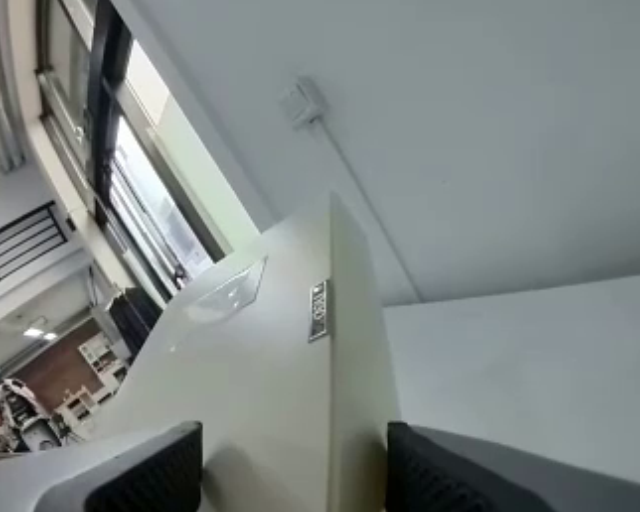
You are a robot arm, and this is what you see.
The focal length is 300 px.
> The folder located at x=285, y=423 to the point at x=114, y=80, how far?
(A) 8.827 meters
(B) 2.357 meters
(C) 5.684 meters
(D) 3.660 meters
B
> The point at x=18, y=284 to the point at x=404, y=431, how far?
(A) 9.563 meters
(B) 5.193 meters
B
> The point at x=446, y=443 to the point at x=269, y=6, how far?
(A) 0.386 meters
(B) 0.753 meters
B
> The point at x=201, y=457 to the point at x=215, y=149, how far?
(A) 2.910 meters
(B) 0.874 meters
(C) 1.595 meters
B
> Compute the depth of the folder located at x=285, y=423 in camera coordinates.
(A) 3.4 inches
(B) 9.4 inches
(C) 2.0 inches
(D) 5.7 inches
A
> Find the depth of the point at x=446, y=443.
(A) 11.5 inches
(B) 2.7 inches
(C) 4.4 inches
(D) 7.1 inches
B
